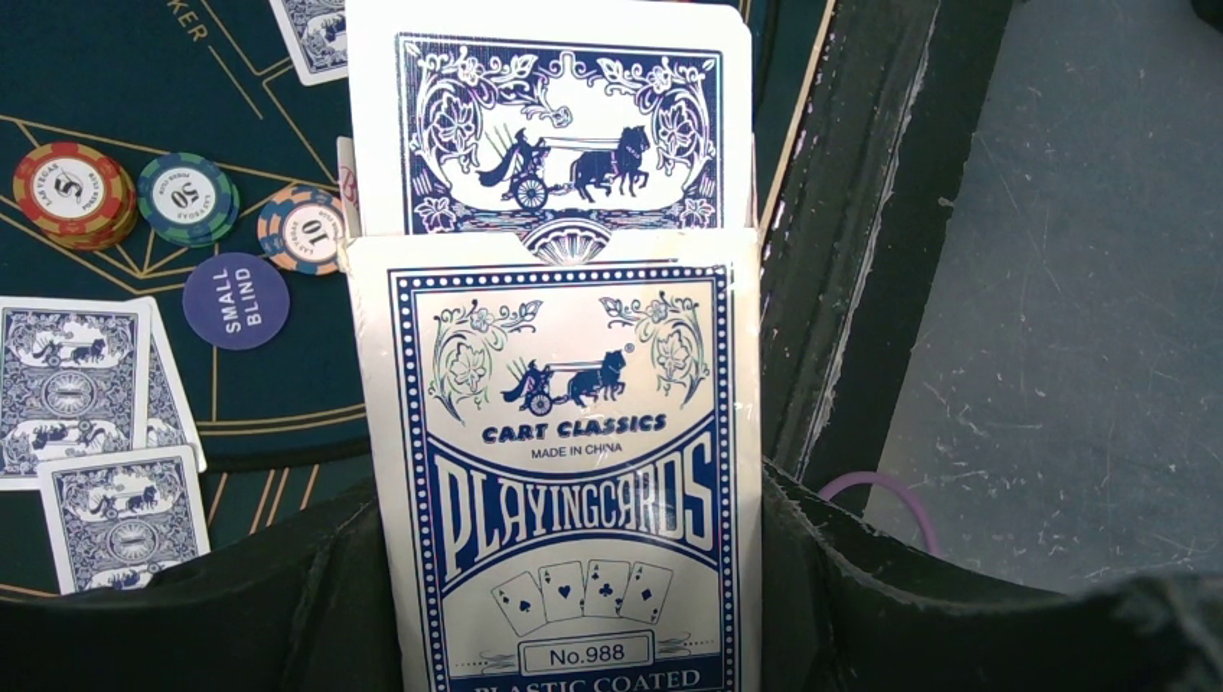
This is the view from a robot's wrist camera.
> Horizontally in the photo, is the path from the blue-and-white playing card box at [567, 477] to the small-blind disc to the right or to the left?
left
> relative to the blue-backed card, is the small-blind disc left or right in the picture?
left
> To put the blue-backed card at the blue-and-white playing card box at [567, 477], which way in the frame must it move? Answer with up or down.
down
> Based on the image, is the small-blind disc more than 6.6 centimeters across?
Nope.
> Relative to the small-blind disc, is the blue-backed card closer to or farther from the camera?
closer
